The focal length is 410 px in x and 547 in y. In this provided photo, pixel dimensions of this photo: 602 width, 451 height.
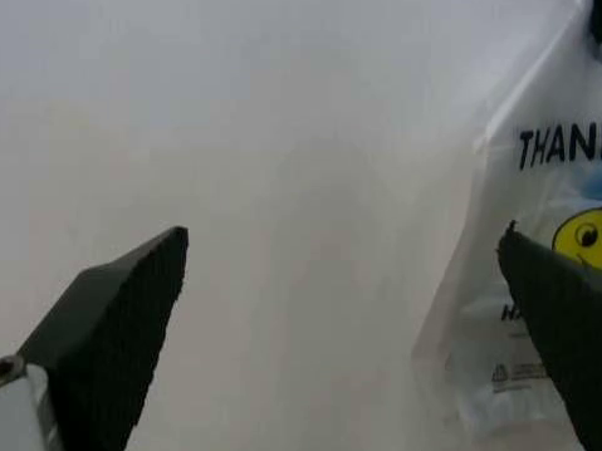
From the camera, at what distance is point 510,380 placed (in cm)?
46.4

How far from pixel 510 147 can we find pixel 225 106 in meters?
0.30

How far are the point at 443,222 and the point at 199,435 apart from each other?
1.286 feet

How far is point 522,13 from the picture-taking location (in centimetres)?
42.5

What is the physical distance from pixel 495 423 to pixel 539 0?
0.35 meters

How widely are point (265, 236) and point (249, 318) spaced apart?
0.09 metres

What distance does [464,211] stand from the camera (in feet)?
1.54

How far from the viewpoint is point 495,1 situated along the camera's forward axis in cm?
42.6

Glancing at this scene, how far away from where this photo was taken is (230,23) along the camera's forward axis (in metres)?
0.46

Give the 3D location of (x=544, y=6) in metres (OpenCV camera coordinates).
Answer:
(0.253, -0.170, 0.422)

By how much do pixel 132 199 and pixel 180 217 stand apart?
6.2 cm

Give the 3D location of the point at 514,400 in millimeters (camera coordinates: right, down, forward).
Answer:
(250, 154, 468)

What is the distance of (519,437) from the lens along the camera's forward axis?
0.51m

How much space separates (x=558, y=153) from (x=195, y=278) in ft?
1.42

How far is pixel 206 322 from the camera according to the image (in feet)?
1.75

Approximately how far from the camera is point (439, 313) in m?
0.44

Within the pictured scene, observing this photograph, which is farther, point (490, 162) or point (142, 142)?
point (142, 142)

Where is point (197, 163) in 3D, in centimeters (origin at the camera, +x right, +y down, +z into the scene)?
(-12.3, -5.5, 49.2)

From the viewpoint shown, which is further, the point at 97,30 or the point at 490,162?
the point at 97,30

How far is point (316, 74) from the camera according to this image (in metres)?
0.46
